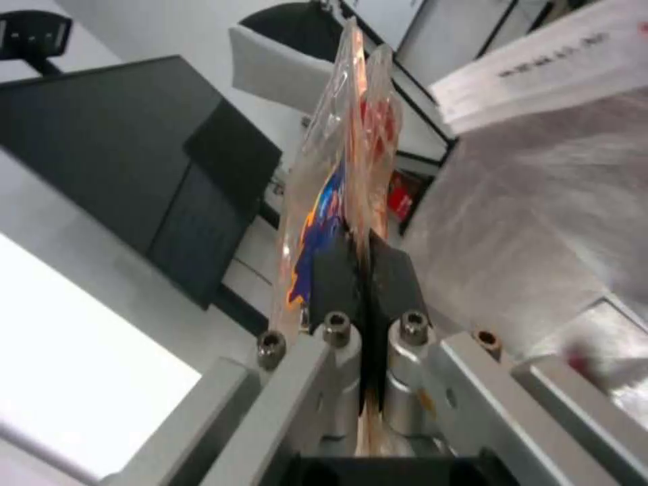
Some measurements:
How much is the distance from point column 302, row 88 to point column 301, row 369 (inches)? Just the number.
63.6
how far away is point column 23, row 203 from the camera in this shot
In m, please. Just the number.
0.806
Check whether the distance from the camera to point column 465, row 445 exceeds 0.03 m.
yep
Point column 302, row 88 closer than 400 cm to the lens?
yep
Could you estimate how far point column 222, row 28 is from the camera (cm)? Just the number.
253.0
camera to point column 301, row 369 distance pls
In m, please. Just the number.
0.076
